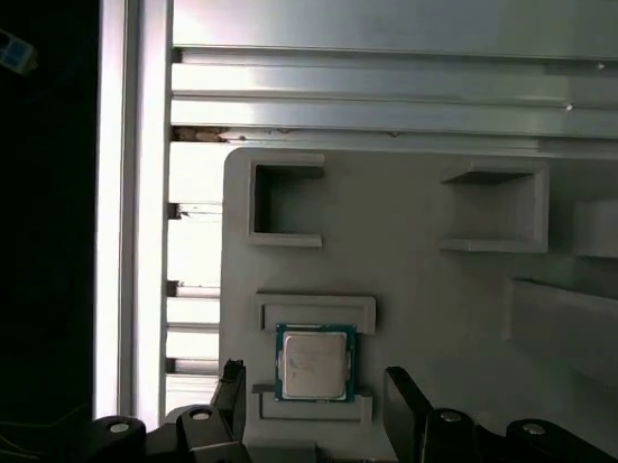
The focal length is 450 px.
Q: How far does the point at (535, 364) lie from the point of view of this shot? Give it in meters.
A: 0.224 m.
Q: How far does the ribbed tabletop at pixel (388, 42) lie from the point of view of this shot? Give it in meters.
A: 0.229 m.
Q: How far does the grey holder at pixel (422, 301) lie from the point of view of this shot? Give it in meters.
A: 0.222 m.
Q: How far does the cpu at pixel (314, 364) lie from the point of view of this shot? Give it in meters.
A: 0.207 m.
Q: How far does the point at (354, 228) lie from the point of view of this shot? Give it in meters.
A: 0.222 m.
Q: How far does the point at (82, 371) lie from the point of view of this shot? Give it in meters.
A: 1.045 m.
